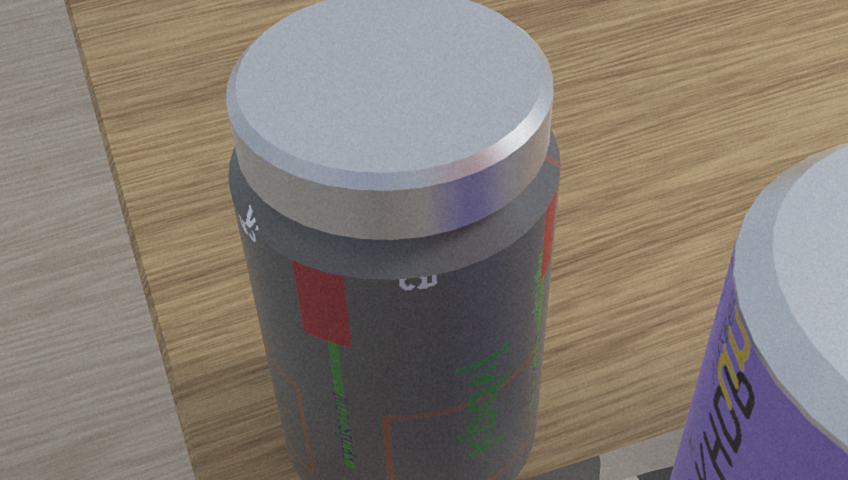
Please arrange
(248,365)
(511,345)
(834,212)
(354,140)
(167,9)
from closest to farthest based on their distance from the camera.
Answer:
(834,212) → (354,140) → (511,345) → (248,365) → (167,9)

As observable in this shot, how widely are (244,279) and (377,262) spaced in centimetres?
13.1

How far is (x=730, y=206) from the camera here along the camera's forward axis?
31.0 centimetres

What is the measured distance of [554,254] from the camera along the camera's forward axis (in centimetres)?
29.7

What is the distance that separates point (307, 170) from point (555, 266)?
14.5 cm

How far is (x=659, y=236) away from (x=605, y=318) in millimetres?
37

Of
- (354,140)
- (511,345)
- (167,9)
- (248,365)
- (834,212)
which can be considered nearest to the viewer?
(834,212)

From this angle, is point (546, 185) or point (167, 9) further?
point (167, 9)

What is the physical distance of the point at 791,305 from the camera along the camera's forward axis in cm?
12.1

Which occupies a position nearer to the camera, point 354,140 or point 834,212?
point 834,212

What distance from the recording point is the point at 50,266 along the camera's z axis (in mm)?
1517

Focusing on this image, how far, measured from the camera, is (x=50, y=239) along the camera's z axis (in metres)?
1.558

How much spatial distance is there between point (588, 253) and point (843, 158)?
6.24 inches

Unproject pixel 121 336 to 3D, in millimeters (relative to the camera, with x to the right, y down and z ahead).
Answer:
(-424, 135, 1417)

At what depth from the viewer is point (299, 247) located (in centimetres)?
17.3

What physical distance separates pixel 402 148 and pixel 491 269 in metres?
0.028

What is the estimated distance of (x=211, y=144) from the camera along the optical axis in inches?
13.26

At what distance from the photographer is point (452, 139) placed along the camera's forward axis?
0.164 meters

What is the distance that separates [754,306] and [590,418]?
0.137m

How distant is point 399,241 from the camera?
0.558 feet

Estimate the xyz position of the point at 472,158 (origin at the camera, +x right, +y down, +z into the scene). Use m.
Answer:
(0.008, -0.013, 0.161)

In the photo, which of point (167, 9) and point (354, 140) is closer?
point (354, 140)

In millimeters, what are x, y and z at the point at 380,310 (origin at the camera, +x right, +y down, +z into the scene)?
(-8, 12, 176)
